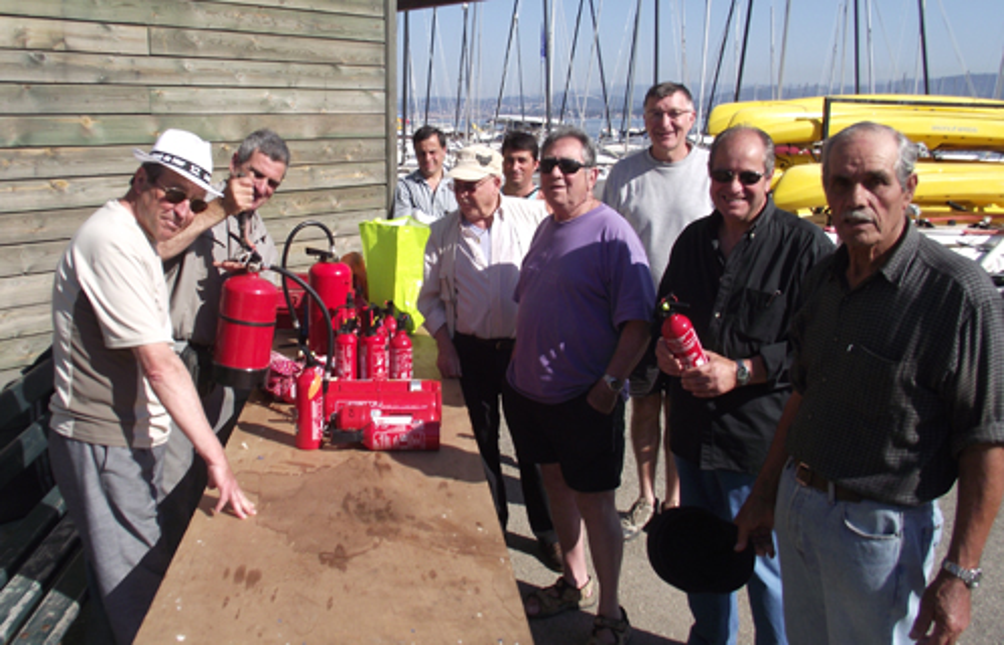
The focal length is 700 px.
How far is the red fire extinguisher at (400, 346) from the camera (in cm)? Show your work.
Edge pixels: (401, 313), (400, 379)
Physical size ≈ 29.7 cm
Size in the image = √((401 - 400)² + (379 - 313)²) = 66 px
Distance from the camera = focal length · physical size / size in the image = 700 · 29.7 / 66 = 315.0 cm
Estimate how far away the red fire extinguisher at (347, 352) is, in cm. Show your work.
Edge pixels: (346, 319), (346, 380)
Physical size ≈ 26.1 cm
Size in the image = 380 - 319 = 61 px
Distance from the camera = focal length · physical size / size in the image = 700 · 26.1 / 61 = 299.5 cm
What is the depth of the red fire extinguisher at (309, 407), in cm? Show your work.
Edge pixels: (311, 366), (309, 450)
Physical size ≈ 31.4 cm
Size in the image = √((311 - 309)² + (450 - 366)²) = 84 px
Distance from the camera = focal length · physical size / size in the image = 700 · 31.4 / 84 = 261.7 cm
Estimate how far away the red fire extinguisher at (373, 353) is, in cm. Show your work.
Edge pixels: (373, 326), (373, 379)
Physical size ≈ 22.9 cm
Size in the image = 379 - 326 = 53 px
Distance from the camera = focal length · physical size / size in the image = 700 · 22.9 / 53 = 302.5 cm
